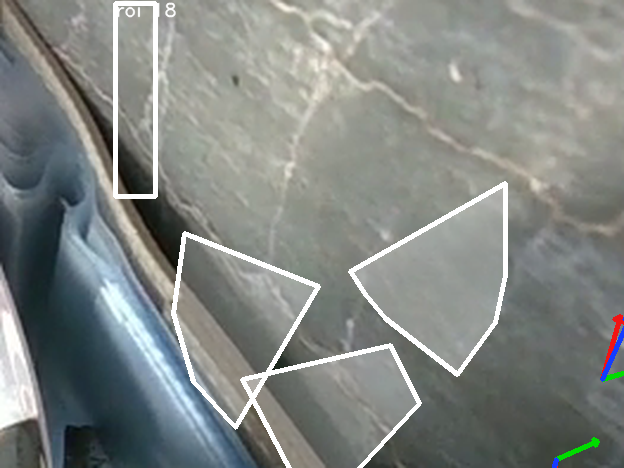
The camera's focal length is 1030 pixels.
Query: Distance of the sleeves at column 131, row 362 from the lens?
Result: approx. 12.0 centimetres
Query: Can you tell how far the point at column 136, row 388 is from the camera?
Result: approx. 12.0 centimetres
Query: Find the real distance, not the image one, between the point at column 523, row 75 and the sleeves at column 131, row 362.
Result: approx. 6.5 centimetres
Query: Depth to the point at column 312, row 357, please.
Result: approx. 10.4 centimetres
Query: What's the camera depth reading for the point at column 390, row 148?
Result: approx. 8.2 centimetres
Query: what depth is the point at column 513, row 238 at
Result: approx. 7.6 centimetres
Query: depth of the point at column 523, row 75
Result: approx. 6.9 centimetres
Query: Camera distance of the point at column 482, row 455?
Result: approx. 8.9 centimetres
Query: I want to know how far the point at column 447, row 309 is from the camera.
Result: approx. 8.5 centimetres
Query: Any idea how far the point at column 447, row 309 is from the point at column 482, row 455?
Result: approx. 1.4 centimetres
